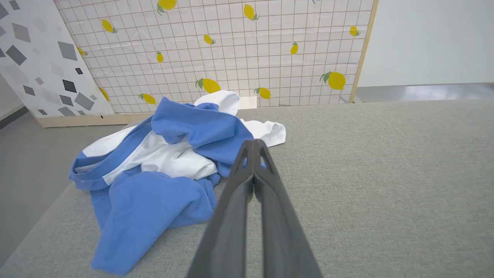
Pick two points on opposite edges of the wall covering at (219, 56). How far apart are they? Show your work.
Actual span: about 122.3 cm
Edge pixels: (82, 56), (359, 56)
Span in pixels = 359 - 82 = 277 px
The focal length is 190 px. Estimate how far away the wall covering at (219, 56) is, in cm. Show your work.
Depth = focal length * actual span / span in pixels = 190 * 122.3 / 277 = 83.9 cm
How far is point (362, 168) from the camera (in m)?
0.255
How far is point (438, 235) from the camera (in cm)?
18.0
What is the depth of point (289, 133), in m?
0.328
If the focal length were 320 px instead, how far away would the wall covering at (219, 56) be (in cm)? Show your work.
Depth = focal length * actual span / span in pixels = 320 * 122.3 / 277 = 141.3 cm
